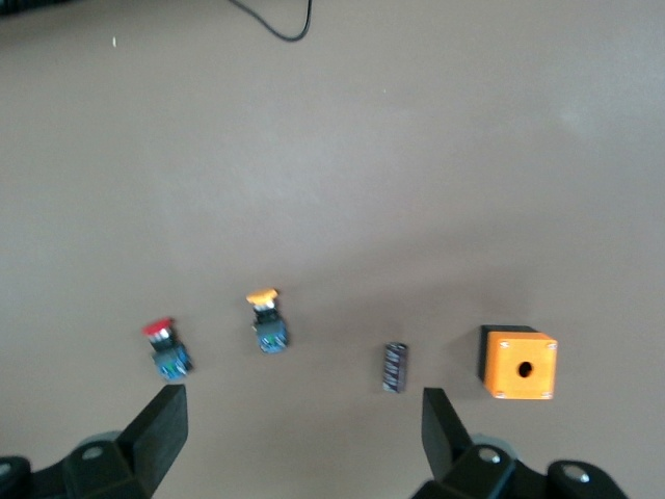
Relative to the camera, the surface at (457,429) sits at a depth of 11.8 cm.
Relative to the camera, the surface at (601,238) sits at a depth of 54.3 cm.
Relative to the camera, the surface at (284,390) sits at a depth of 56.2 cm.
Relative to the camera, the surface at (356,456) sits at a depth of 57.4 cm.
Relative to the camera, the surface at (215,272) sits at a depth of 54.3 cm.
